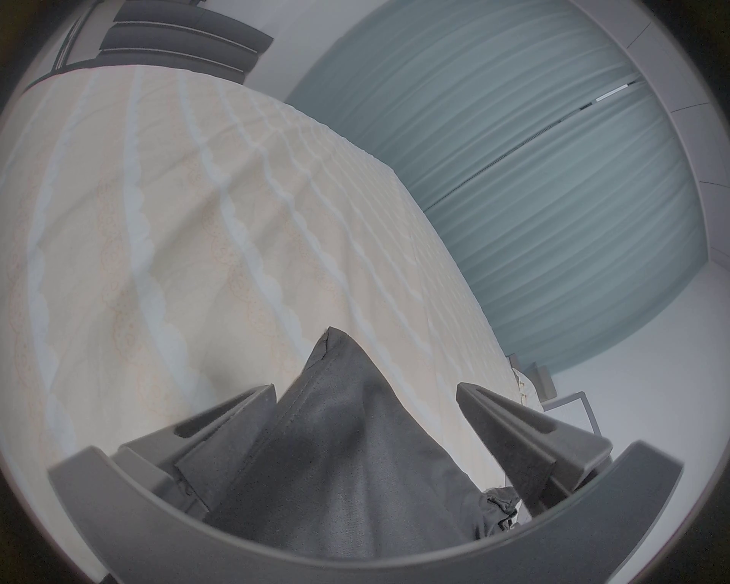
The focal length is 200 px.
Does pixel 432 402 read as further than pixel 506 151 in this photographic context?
No

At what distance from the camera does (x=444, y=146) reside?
3.336 feet

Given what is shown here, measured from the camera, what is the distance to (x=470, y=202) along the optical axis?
1089 millimetres

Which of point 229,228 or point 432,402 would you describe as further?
point 432,402

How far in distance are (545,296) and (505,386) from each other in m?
0.846

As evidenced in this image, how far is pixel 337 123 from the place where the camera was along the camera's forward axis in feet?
3.971

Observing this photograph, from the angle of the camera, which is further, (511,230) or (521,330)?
(521,330)

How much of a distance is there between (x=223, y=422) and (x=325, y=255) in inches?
6.74

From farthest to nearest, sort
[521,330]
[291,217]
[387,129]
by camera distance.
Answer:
[521,330] → [387,129] → [291,217]

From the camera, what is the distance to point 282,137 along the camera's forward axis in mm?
256

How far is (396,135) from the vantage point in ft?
3.626

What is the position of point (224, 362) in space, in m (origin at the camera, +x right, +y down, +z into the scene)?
(-0.077, 0.039, 0.092)

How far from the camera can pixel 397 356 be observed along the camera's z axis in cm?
21.0

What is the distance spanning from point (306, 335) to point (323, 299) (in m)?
0.040

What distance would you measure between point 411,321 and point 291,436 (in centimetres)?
21.4

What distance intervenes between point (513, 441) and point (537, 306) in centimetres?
158.2

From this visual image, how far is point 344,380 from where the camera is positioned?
0.141 meters

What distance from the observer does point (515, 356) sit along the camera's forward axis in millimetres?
1323

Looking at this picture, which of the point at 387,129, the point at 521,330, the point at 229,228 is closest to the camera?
the point at 229,228

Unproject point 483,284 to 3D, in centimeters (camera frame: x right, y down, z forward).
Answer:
(82.9, -5.1, 123.1)

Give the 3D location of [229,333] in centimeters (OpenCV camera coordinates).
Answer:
(-7.9, 2.4, 10.1)

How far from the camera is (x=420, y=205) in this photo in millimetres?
1225

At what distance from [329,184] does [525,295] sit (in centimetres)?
145.6
